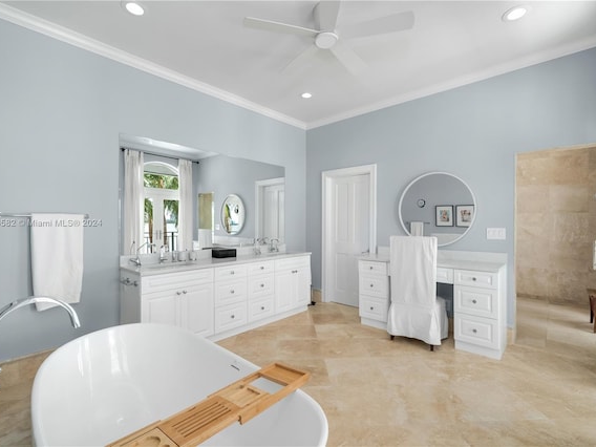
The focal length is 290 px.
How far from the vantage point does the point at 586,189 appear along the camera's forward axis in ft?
13.6

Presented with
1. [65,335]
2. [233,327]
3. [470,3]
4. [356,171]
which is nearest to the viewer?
[470,3]

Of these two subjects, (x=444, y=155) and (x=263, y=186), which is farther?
(x=263, y=186)

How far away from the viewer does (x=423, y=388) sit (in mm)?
2272

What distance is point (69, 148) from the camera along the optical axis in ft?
8.65

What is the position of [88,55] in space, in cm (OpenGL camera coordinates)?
(-191, 154, -272)

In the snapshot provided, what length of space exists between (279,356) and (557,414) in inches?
83.9

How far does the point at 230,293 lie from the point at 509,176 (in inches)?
128

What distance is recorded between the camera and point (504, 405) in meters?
2.06

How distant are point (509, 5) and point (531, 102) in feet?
3.63

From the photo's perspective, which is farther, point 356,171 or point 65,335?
point 356,171

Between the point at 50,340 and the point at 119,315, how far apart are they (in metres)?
0.52

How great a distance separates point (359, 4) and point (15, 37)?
107 inches

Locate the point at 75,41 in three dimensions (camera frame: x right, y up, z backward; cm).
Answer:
(-196, 161, -263)

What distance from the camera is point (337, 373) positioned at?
2.53m

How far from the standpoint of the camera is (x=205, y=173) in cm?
362

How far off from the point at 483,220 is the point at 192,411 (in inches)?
129

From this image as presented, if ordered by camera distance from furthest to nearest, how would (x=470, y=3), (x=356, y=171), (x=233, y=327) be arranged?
(x=356, y=171), (x=233, y=327), (x=470, y=3)

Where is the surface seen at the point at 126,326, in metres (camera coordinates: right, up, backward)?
(-1.23, -0.74, -2.13)

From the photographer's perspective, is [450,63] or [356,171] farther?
[356,171]

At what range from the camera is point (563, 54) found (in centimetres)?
273

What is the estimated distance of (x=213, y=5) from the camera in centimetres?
228

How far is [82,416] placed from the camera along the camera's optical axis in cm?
174
